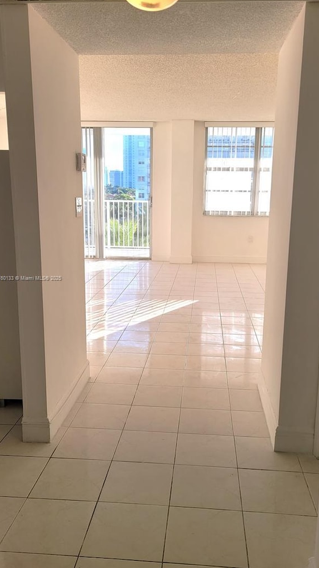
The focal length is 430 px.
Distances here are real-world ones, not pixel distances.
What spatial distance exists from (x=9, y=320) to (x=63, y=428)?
2.27 feet

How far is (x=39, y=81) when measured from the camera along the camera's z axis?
6.84ft

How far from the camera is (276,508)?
1.83 meters

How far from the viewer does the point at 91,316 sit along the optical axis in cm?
460

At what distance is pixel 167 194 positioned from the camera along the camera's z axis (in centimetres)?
767

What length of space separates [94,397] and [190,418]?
25.8 inches

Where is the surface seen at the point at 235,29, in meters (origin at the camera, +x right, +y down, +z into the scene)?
(0.39, -1.32, 2.22)

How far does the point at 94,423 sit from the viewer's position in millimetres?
2490

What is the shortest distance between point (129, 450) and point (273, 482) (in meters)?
0.72

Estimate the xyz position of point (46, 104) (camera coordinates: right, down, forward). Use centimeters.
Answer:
(-57, -90, 219)

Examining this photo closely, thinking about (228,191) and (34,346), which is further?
(228,191)

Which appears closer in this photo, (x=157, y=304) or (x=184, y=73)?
(x=184, y=73)

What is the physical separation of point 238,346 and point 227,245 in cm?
429

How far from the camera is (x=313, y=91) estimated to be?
6.36 feet

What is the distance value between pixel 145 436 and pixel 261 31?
2.23 metres

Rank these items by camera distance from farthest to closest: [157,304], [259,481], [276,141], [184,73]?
[157,304] > [184,73] > [276,141] > [259,481]

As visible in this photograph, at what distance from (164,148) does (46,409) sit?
238 inches

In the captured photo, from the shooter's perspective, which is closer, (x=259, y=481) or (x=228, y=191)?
(x=259, y=481)

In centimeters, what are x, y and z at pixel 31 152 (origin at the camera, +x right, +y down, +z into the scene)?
(-60, -62, 205)

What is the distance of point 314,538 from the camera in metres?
1.66

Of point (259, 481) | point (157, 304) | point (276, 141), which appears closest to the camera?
point (259, 481)

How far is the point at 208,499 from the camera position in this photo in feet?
6.16

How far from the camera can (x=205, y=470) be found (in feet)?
6.81
